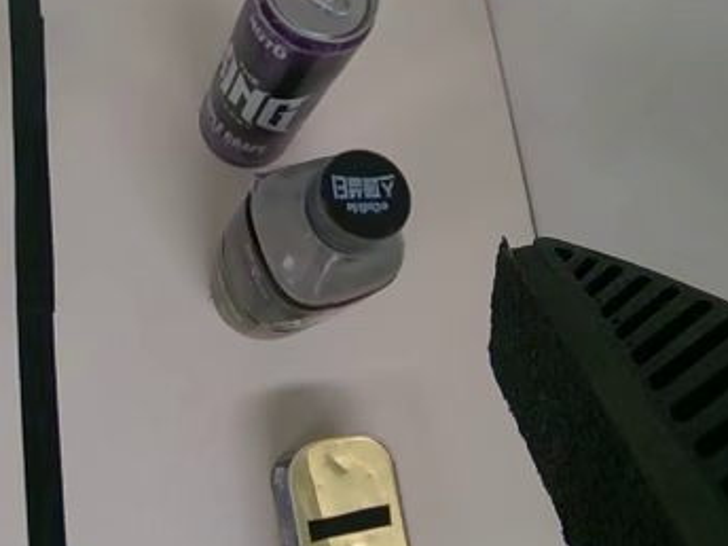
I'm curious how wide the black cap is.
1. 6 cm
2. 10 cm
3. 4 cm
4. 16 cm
3. 4 cm
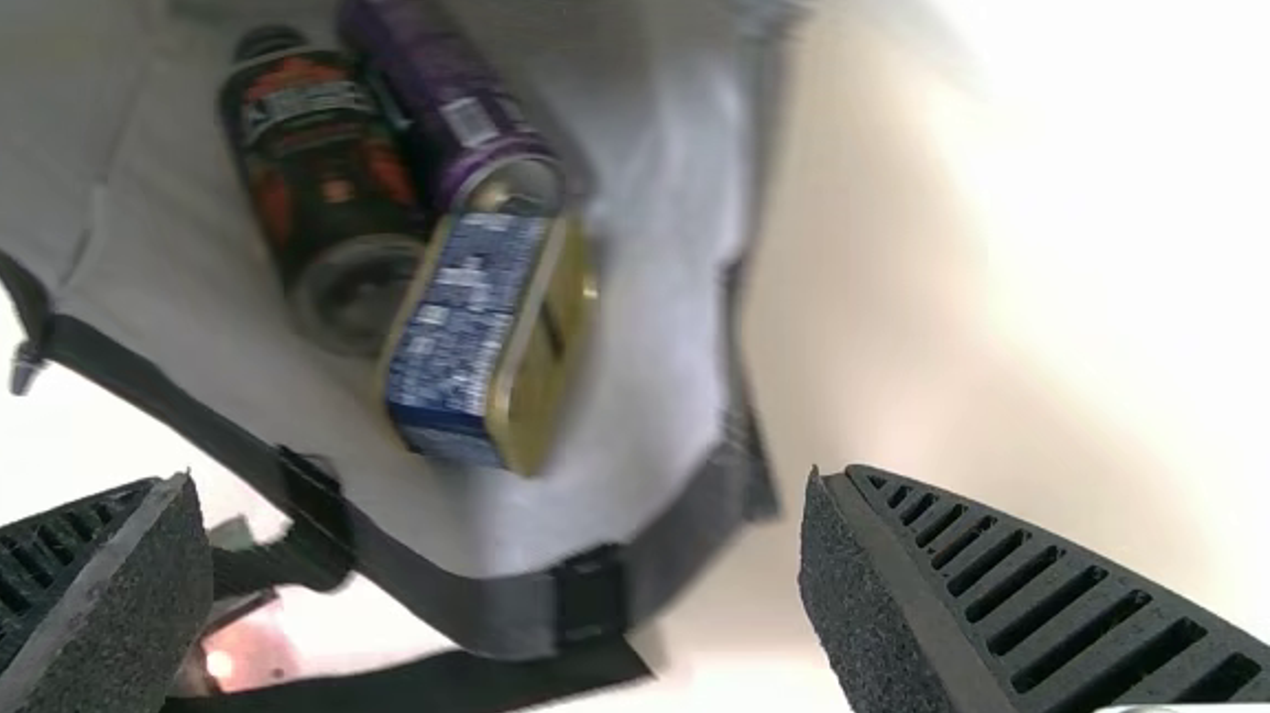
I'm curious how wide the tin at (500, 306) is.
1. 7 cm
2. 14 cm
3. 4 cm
1. 7 cm
